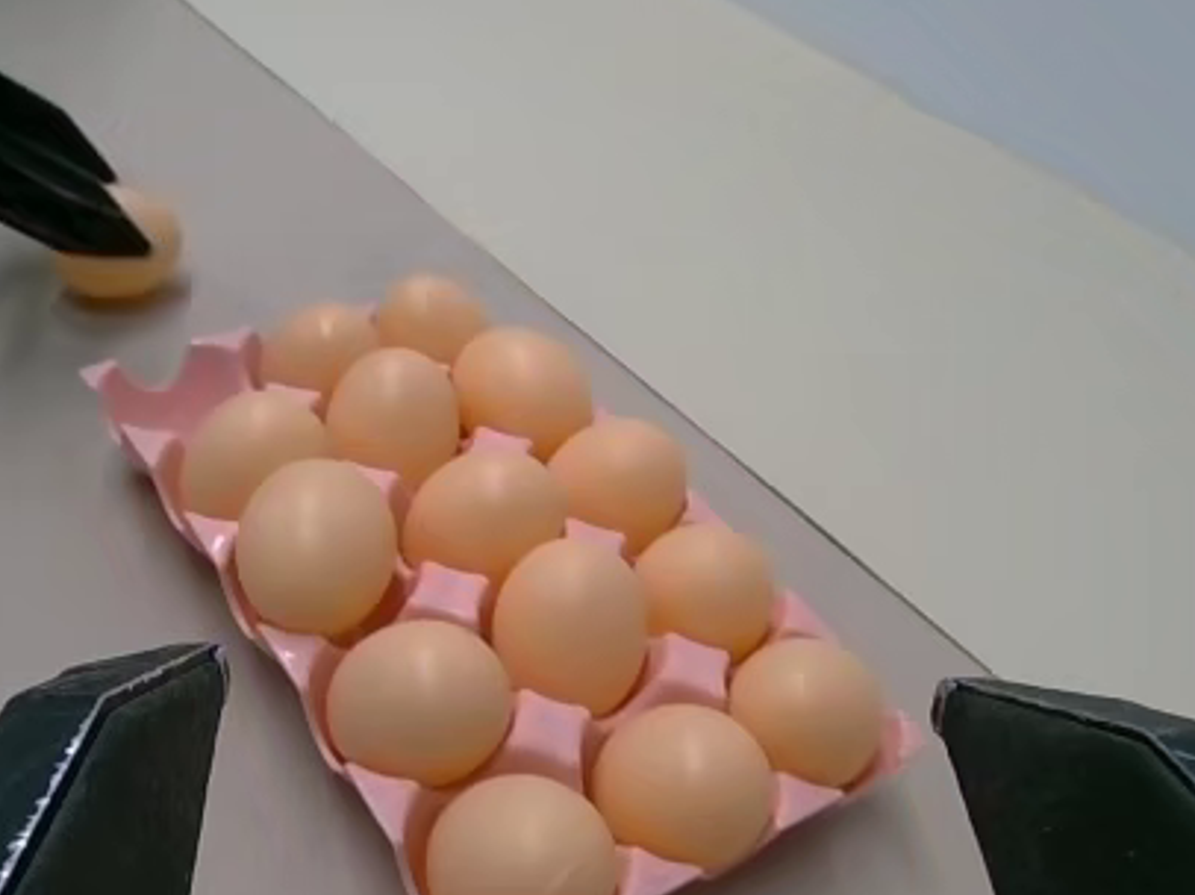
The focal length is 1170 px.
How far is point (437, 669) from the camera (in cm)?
25.6
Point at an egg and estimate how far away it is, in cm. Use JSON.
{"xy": [681, 775], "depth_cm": 25.2}
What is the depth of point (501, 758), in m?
0.26
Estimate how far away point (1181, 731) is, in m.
0.07
